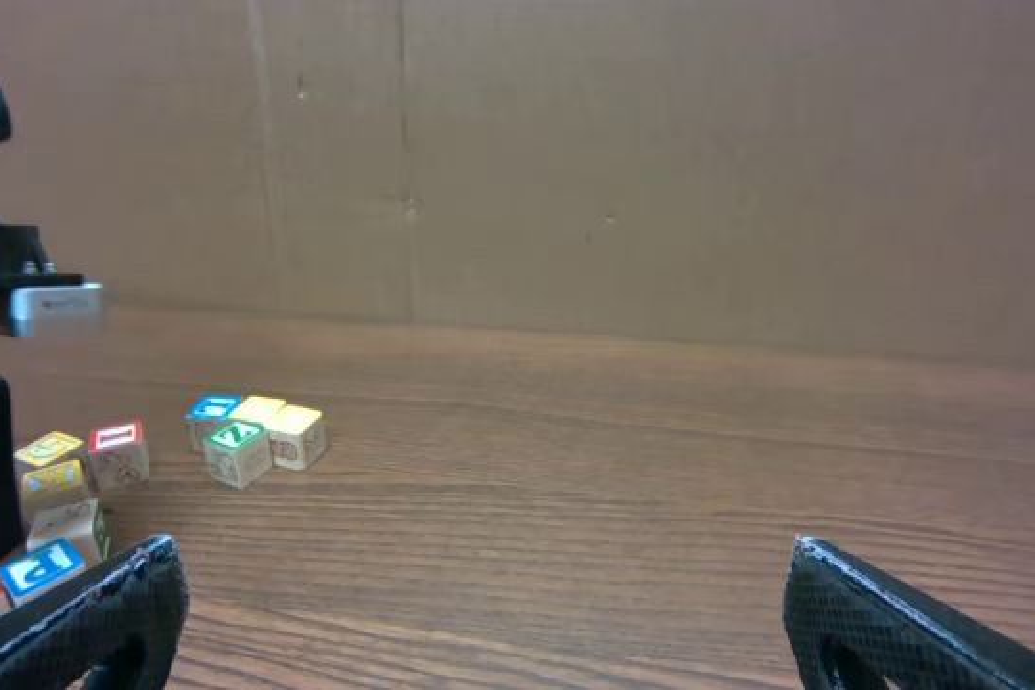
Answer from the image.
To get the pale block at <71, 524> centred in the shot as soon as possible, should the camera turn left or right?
Left
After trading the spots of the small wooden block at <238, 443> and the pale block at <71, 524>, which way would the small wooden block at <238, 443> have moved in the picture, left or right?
Left
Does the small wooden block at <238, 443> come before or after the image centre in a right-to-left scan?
After
